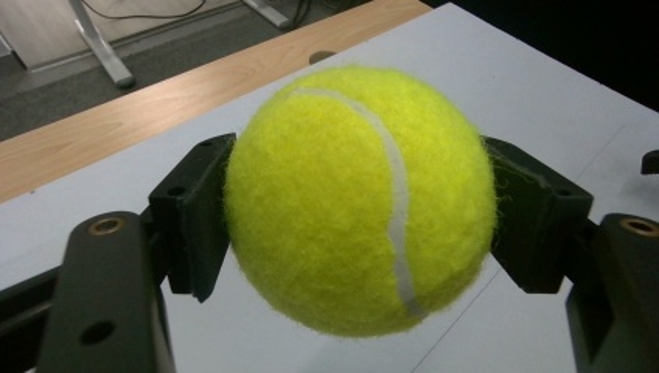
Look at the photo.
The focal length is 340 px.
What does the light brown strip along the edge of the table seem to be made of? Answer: It seems to be made of wood or a wood-look laminate.
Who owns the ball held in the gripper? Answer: Can't tell from the photo.
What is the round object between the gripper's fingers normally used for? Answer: Playing tennis.
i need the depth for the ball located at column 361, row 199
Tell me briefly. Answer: From the lens, the ball located at column 361, row 199 is about 7.0 cm away.
